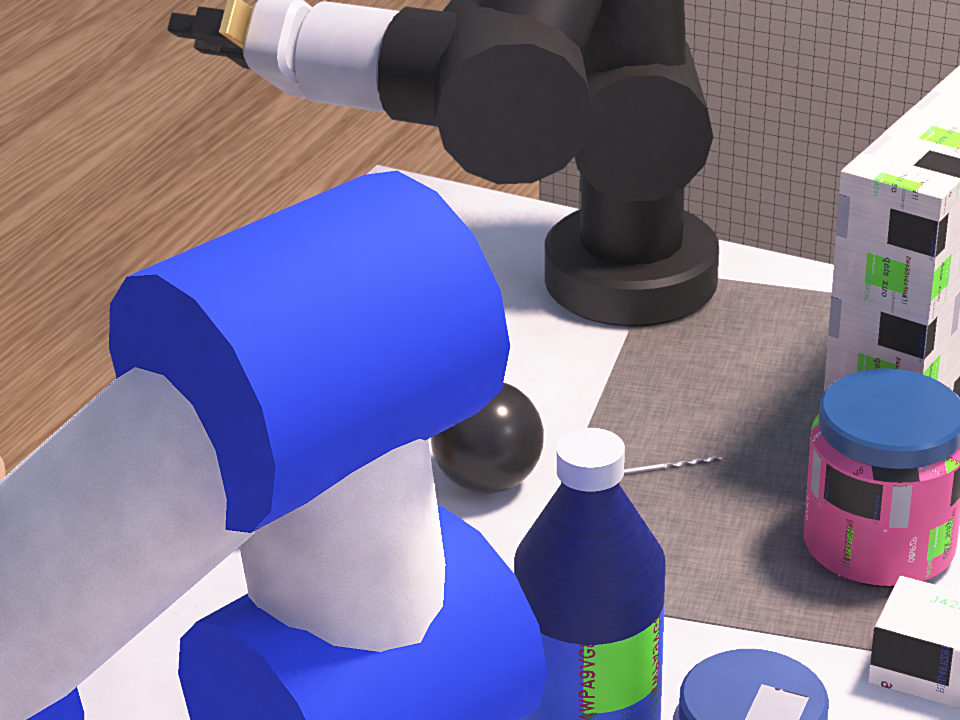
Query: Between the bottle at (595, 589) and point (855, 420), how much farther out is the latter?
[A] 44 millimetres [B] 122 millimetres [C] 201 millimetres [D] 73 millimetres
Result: [C] 201 millimetres
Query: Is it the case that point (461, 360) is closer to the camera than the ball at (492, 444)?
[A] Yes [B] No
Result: [A] Yes
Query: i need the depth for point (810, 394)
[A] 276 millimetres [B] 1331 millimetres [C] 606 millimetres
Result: [B] 1331 millimetres
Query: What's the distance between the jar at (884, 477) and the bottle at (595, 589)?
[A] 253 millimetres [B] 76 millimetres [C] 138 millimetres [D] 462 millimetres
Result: [A] 253 millimetres
